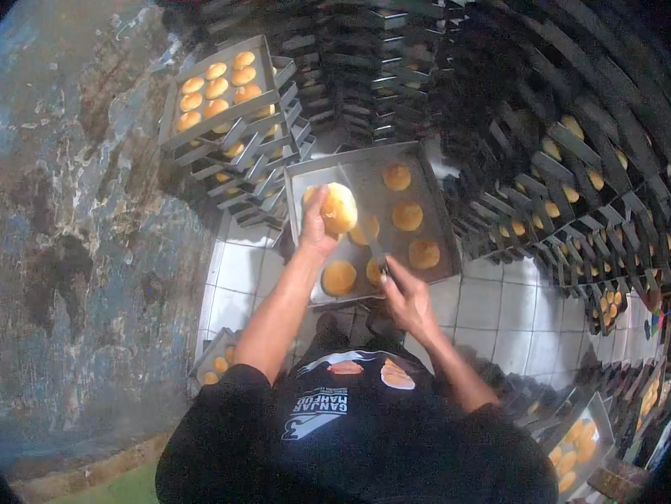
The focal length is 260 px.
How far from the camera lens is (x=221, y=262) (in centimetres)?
155.5

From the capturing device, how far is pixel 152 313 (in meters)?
0.99

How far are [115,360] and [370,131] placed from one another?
1.77 meters

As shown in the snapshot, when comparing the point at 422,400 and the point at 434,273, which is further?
the point at 434,273

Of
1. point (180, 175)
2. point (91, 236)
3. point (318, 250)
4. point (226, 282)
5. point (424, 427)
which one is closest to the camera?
point (424, 427)

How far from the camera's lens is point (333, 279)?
2.389 ft

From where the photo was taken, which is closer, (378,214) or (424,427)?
(424,427)

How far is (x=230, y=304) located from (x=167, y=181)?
2.795 ft

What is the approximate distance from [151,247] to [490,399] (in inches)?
52.04

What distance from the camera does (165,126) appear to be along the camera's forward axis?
75.0 centimetres

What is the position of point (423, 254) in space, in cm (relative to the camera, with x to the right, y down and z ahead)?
(26.2, 0.8, 73.5)

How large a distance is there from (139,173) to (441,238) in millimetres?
1186

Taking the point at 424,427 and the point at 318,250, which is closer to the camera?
the point at 424,427

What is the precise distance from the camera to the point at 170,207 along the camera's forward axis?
108.3cm

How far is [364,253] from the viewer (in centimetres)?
73.9

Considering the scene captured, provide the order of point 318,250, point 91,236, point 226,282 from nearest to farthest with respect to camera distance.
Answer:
point 318,250 → point 91,236 → point 226,282

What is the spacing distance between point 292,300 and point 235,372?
161mm

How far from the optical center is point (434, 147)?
1674 mm

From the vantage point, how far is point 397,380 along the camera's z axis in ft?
1.15

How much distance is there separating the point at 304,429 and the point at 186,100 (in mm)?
1054

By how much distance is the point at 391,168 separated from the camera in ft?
2.60

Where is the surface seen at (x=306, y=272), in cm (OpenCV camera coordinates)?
(-5.3, 3.7, 46.3)

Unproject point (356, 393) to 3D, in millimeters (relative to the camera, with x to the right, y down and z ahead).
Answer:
(31, 194, 315)
